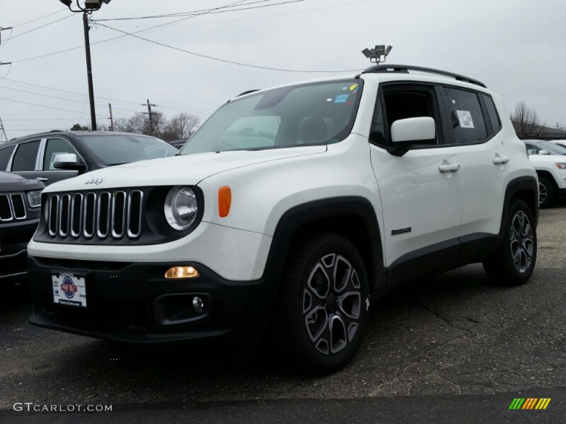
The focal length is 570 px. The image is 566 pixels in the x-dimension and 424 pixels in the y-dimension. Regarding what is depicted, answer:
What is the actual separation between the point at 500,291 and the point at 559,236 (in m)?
3.69

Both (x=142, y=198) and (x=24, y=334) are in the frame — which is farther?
(x=24, y=334)

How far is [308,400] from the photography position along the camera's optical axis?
2.88m

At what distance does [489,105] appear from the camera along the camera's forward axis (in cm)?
511

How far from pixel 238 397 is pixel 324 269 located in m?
0.81

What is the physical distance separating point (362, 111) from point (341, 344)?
1.48 meters

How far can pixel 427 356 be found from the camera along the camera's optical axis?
3463mm

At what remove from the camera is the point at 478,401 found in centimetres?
282

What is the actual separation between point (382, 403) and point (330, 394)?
274 mm

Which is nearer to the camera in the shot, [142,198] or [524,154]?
[142,198]

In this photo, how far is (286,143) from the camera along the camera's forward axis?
3.66 m

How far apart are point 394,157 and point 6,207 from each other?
313 cm

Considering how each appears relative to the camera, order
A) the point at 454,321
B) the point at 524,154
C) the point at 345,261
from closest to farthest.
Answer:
the point at 345,261, the point at 454,321, the point at 524,154

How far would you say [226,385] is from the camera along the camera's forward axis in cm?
313

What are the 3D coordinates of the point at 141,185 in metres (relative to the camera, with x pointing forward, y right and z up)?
(2.81, -0.69, 0.13)

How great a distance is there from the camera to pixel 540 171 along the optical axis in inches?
473

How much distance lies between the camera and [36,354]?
3861mm

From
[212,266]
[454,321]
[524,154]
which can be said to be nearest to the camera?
[212,266]

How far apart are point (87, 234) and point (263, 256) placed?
95 cm

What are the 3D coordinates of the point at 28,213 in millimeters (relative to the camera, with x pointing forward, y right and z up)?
(4766, -2116, -16)

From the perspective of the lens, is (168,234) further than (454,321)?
No

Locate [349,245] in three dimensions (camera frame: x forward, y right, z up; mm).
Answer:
(3285, 382, -192)

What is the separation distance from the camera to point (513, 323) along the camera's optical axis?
4055 mm
